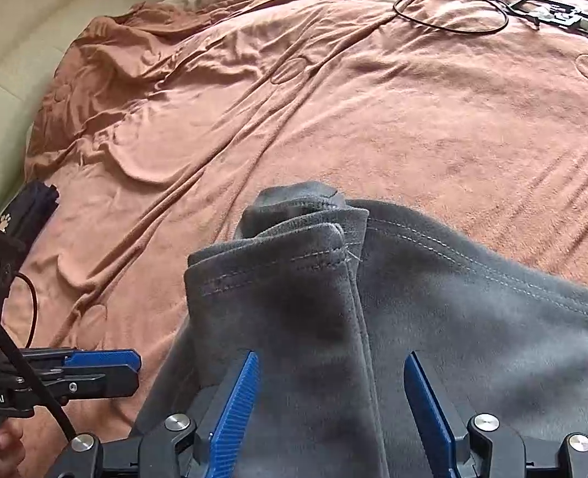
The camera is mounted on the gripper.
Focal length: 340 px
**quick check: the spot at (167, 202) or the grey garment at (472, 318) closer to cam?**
the grey garment at (472, 318)

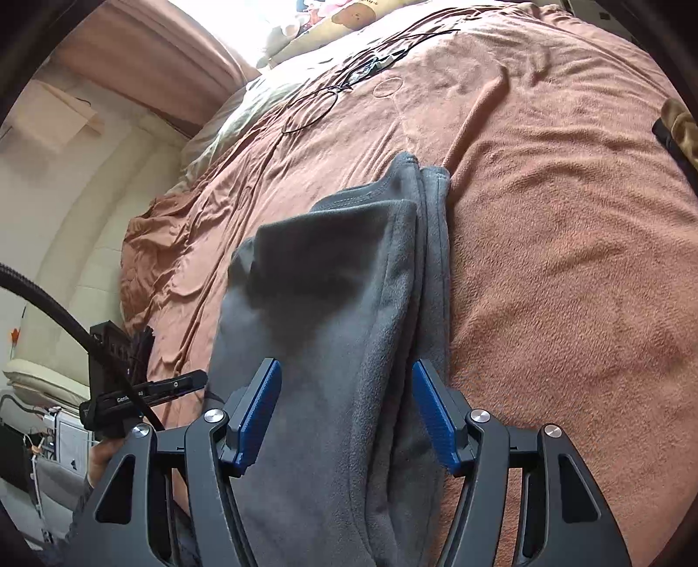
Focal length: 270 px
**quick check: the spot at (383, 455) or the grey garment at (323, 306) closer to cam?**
the spot at (383, 455)

